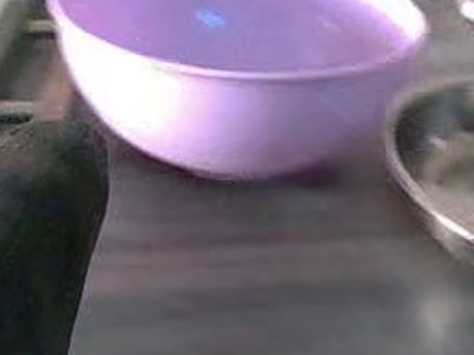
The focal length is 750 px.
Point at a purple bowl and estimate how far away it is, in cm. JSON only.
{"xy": [232, 48], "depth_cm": 32.3}
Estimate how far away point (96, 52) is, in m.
0.236
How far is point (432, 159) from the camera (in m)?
0.279
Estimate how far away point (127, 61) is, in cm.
22.9
